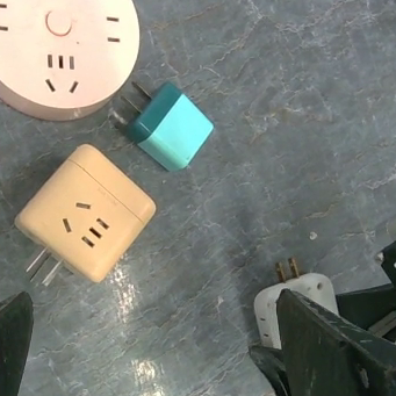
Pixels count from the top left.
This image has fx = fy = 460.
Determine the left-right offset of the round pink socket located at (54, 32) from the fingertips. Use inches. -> left by 2.3
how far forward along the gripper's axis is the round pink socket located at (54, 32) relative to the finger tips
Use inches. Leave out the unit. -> 7.3
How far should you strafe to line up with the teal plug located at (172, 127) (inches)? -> right by 0.4
